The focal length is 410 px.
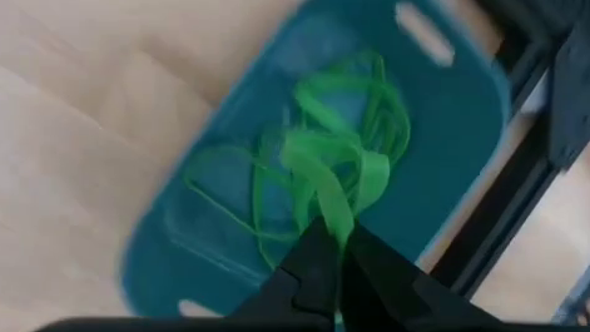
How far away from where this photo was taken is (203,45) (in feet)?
0.595

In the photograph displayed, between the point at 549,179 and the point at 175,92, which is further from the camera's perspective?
the point at 549,179

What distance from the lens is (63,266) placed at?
187 mm

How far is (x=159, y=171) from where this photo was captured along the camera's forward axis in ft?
0.623

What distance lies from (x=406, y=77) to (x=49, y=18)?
0.157 metres

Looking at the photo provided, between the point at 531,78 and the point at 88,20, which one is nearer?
the point at 88,20

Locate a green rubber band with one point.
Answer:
(331,179)

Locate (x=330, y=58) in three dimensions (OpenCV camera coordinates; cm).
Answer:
(1.7, -5.2, 19.6)

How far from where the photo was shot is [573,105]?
22.7cm

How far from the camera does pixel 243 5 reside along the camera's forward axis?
0.598ft

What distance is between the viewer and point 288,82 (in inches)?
7.63

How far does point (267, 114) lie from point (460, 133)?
0.294ft

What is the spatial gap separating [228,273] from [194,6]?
0.128m

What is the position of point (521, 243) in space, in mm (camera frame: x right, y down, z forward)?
(155, 53, 275)

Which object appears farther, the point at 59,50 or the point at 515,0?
the point at 515,0

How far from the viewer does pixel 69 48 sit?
16.6cm

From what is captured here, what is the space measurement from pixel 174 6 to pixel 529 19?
0.580 feet

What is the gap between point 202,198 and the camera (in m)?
0.197
